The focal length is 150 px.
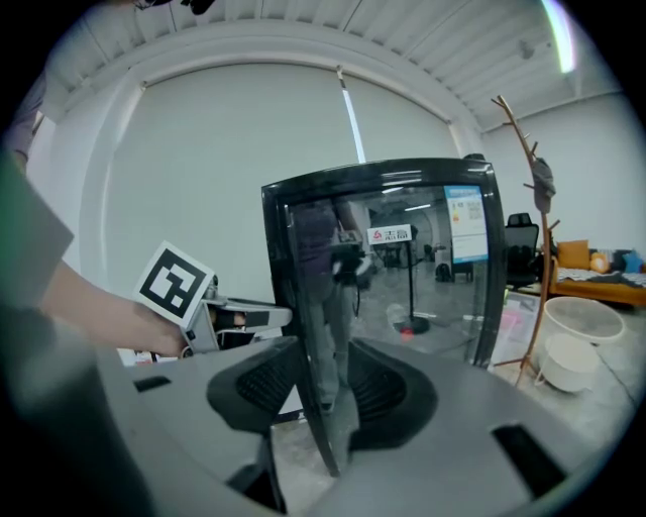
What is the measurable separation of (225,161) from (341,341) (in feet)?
3.279

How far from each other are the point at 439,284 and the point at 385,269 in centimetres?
8.0

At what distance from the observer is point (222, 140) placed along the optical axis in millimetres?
647

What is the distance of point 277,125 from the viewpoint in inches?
29.09

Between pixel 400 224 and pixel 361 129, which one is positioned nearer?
pixel 400 224

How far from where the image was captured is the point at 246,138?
0.692m

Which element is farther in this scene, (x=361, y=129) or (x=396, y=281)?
(x=361, y=129)

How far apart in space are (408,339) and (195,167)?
1132 mm

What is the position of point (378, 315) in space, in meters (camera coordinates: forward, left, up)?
(0.190, -0.070, -0.072)

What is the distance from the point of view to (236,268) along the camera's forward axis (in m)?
0.736

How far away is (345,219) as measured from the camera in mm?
192

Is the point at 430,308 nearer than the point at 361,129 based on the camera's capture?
Yes

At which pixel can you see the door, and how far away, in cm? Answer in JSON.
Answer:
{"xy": [404, 284], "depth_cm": 18.1}

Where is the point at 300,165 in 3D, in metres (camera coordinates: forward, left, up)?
(0.807, 0.145, 0.566)

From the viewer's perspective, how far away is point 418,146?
1121 millimetres

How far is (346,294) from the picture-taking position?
0.196 m

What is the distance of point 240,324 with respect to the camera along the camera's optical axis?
0.158 metres

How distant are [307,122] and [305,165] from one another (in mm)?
340
